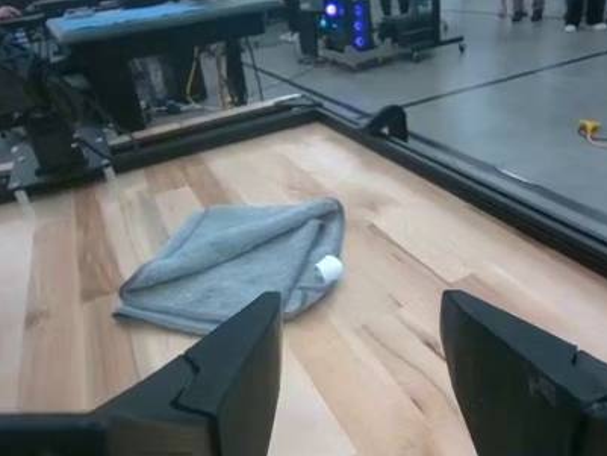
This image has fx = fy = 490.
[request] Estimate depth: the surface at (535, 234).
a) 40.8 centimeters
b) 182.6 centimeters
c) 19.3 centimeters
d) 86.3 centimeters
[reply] a
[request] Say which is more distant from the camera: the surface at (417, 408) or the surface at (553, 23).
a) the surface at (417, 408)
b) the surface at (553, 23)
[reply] b
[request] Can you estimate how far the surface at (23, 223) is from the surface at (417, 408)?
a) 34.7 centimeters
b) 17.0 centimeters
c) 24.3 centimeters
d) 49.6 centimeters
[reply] d
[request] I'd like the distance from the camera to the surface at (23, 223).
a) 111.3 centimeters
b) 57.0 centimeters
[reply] b
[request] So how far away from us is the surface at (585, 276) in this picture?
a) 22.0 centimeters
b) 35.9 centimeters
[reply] b
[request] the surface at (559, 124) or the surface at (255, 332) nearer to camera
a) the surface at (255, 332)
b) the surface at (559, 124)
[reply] a
